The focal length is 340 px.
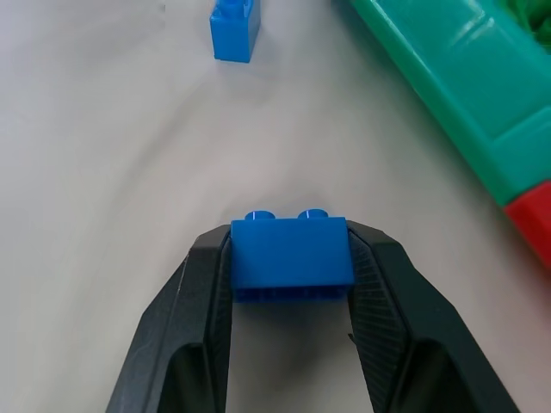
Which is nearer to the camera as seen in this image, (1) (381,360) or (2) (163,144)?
(1) (381,360)

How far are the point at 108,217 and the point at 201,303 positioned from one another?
0.064 meters

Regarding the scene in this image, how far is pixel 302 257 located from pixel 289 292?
11 millimetres

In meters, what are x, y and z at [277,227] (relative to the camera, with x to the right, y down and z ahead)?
(0.002, 0.005, 0.087)

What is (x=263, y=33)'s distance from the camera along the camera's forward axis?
0.506 feet

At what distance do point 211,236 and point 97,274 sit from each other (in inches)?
1.72

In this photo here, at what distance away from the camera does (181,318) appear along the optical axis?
0.203 feet

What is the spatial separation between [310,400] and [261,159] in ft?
0.252

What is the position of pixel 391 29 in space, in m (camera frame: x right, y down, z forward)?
(0.041, -0.060, 0.115)

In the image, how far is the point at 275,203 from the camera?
11.3 cm

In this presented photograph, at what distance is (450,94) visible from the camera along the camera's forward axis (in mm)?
103

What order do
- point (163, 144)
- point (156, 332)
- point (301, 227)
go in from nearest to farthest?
point (156, 332) → point (301, 227) → point (163, 144)

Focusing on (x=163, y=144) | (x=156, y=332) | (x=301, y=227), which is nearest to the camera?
(x=156, y=332)

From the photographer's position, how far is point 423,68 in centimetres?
10.8

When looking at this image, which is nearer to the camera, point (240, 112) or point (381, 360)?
point (381, 360)

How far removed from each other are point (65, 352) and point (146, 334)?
1.93 inches

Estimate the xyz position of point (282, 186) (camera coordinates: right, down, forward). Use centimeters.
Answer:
(0.4, -0.7, 11.6)

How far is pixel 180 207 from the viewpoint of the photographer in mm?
113

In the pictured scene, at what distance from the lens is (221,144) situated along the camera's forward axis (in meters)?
0.125

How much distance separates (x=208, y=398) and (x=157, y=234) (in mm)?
55

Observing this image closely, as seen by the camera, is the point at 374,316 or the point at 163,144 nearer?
the point at 374,316

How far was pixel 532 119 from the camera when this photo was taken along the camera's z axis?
88mm

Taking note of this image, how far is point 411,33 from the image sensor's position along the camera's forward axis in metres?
0.110
